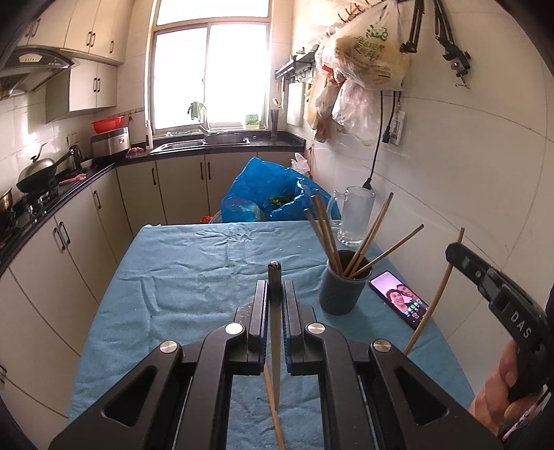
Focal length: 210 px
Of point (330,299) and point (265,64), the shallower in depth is point (330,299).
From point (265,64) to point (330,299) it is 206cm.
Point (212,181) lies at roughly 146cm from the camera.
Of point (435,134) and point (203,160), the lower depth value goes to point (435,134).
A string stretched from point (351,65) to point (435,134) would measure 31cm.
